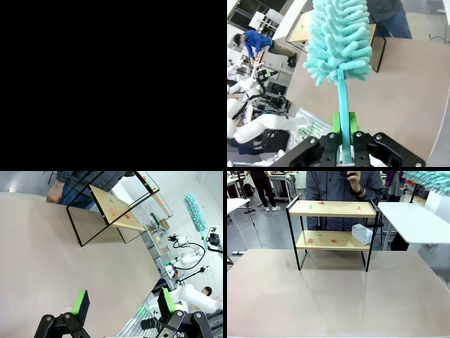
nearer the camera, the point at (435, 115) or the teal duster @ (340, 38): teal duster @ (340, 38)
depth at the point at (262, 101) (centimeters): 215
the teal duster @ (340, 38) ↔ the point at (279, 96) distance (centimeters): 257
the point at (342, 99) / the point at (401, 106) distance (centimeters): 51
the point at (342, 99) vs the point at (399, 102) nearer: point at (342, 99)
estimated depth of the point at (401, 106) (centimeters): 54
